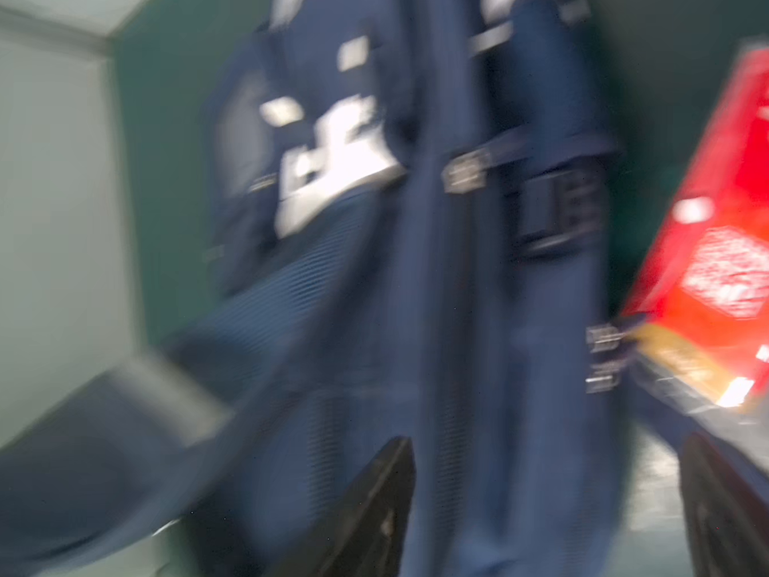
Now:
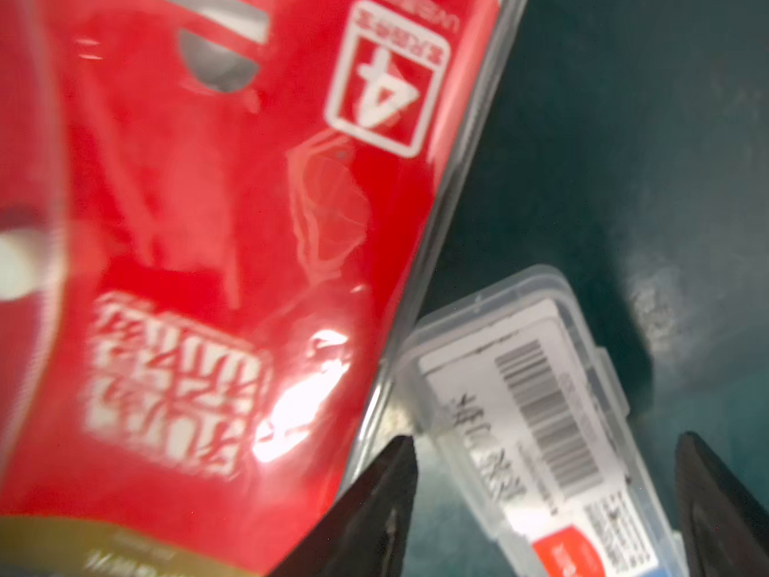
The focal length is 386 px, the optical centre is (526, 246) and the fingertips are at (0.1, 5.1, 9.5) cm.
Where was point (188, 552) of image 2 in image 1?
[710, 355]
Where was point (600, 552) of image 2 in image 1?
out of view
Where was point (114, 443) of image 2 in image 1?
[690, 294]
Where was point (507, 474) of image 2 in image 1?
out of view
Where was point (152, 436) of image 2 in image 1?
[710, 292]
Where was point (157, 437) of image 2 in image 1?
[712, 293]
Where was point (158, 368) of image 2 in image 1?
[723, 261]
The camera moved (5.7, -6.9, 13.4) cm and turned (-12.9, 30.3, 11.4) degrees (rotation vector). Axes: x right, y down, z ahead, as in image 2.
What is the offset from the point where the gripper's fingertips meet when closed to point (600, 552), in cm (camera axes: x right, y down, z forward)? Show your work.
Same point in image 1: out of view, so can't triangulate
Estimated depth: about 10.2 cm
Right of the camera: about 2.0 cm
Down from the camera: about 7.6 cm
Offset = (right, down, depth) - fingertips = (2.0, 7.6, 10.2) - (0.1, 5.1, 9.5) = (1.9, 2.5, 0.7) cm
Between the fingers? no
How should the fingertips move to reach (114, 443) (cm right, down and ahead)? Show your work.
Same point in image 1: (690, 294)
Lens distortion: small
Corrected for the turn = (690, 294) rotated by (12.9, -30.3, -11.4) degrees = (474, 194)
Parallax in x = 474 - 114 = 360 px
Pixels from centre = 474 - 526 = -52 px
Depth = (focal length * move right - pixels from centre * move ahead) / parallax = (386 * 5.7 - (-52) * 13.4) / 360 = (2200.2 - (-696.8)) / 360 = 2897 / 360 = 8.0 cm
Right of the camera: about -8.6 cm
Down from the camera: about 3.9 cm
Offset = (right, down, depth) - fingertips = (-8.6, 3.9, 8.0) - (0.1, 5.1, 9.5) = (-8.7, -1.2, -1.5) cm
Between the fingers? no
